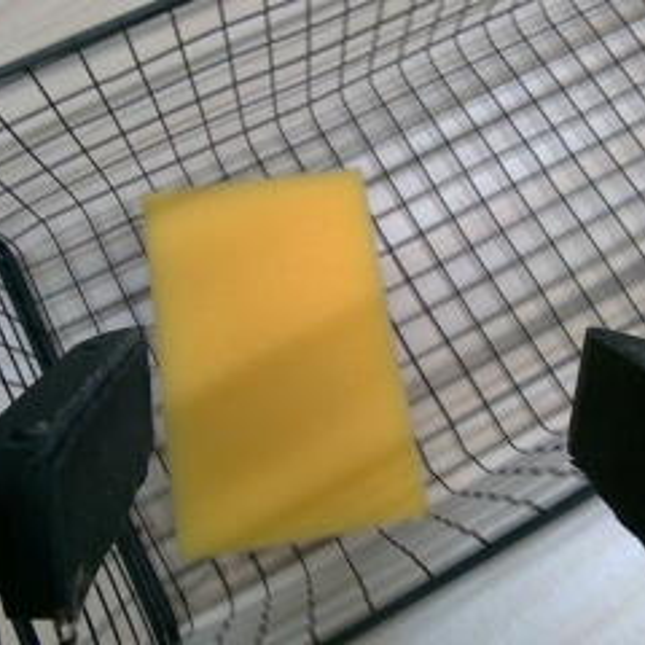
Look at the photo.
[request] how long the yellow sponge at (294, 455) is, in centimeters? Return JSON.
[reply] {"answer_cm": 11}
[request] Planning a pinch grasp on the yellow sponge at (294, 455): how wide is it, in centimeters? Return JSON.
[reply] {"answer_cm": 7}
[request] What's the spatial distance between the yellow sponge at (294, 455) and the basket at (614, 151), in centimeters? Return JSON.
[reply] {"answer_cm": 17}
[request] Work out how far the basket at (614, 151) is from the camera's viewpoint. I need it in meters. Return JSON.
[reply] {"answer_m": 0.22}
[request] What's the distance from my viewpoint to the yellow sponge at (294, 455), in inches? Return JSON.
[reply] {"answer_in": 6}
